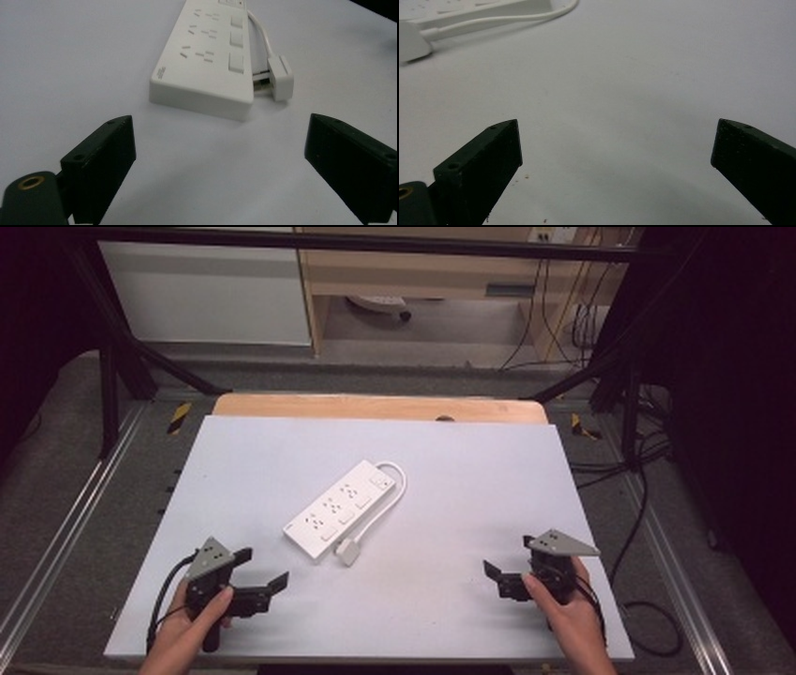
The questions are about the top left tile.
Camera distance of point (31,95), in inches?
By my estimate, point (31,95) is 6.3 inches from the camera.

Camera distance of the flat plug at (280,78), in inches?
By my estimate, the flat plug at (280,78) is 7.1 inches from the camera.

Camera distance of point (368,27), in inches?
By my estimate, point (368,27) is 15.5 inches from the camera.

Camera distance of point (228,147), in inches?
By my estimate, point (228,147) is 6.3 inches from the camera.

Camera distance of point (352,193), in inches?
By my estimate, point (352,193) is 2.8 inches from the camera.

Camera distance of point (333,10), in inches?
By my estimate, point (333,10) is 16.7 inches from the camera.

